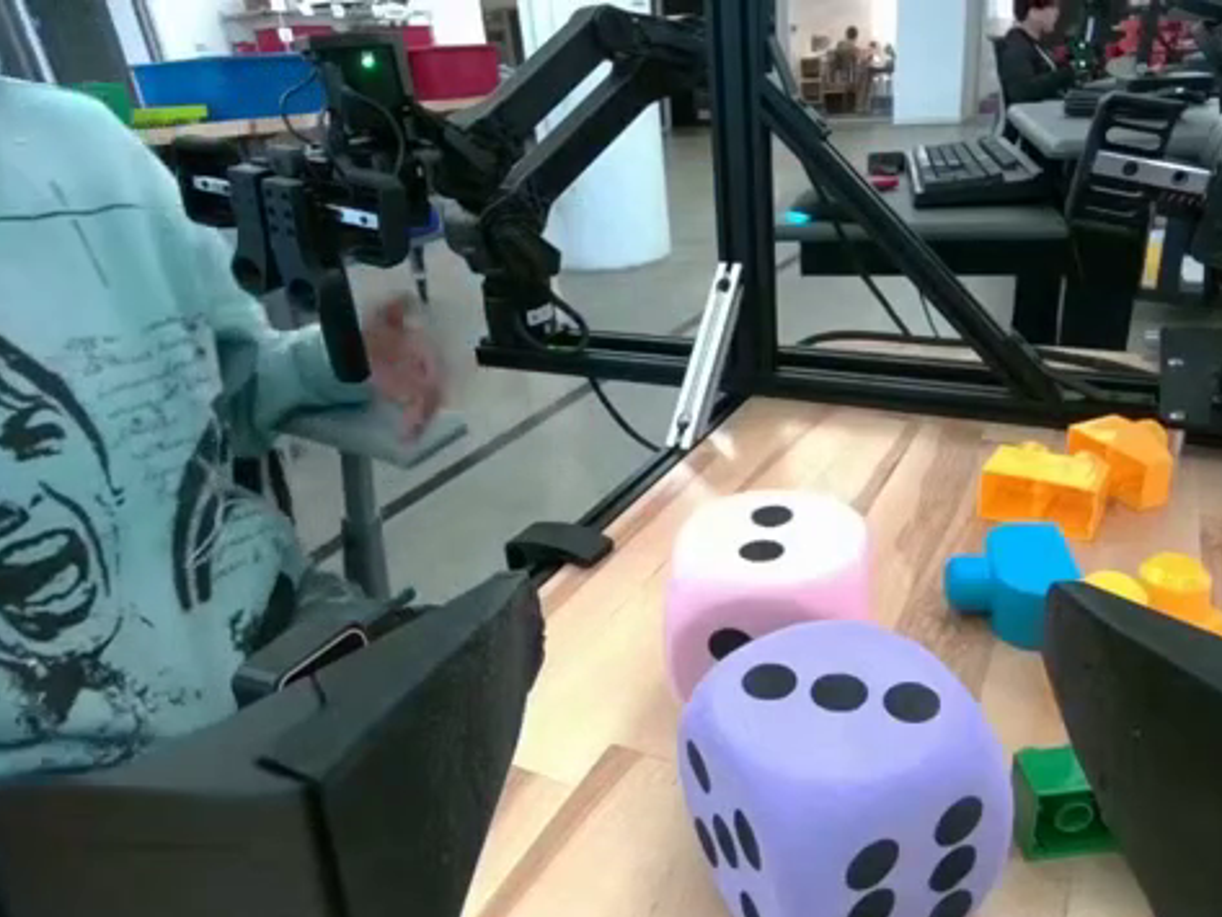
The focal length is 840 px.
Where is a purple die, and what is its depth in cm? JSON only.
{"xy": [843, 760], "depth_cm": 22.7}
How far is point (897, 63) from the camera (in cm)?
454.5
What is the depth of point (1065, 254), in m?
0.90
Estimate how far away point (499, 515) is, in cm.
220.9
